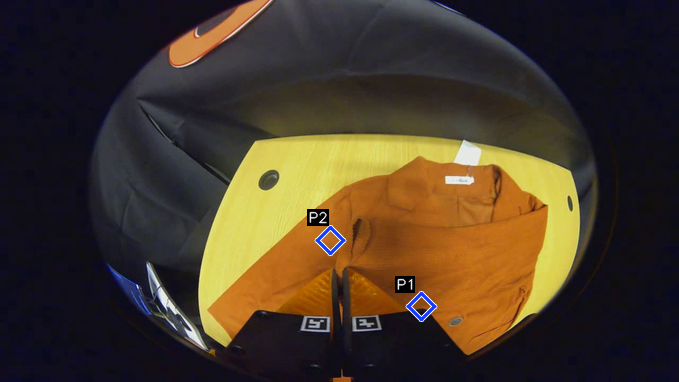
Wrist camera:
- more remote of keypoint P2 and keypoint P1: Keypoint P2.
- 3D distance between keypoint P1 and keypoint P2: 0.178m.
